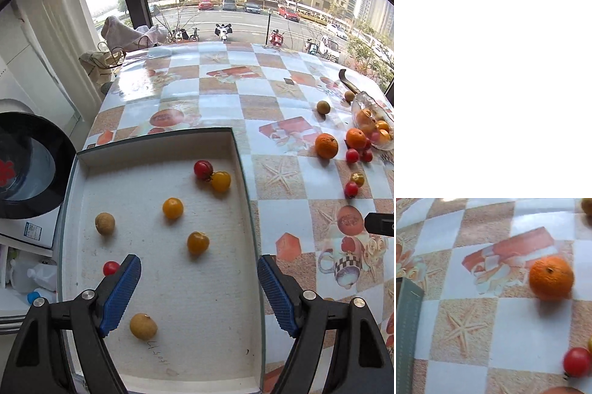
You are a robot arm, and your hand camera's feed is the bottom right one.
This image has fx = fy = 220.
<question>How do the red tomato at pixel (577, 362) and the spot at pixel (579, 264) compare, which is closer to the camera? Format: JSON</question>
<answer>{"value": "red tomato at pixel (577, 362)"}</answer>
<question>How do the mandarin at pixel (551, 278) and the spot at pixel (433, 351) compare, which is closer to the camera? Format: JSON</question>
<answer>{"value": "mandarin at pixel (551, 278)"}</answer>
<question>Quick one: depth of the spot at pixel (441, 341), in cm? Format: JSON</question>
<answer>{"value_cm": 21.2}</answer>
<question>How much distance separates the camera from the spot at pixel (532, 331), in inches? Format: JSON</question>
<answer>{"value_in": 7.2}</answer>
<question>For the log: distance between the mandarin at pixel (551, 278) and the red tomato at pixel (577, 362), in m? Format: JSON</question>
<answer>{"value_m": 0.065}</answer>
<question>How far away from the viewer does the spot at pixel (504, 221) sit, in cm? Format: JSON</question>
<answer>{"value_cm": 24.6}</answer>
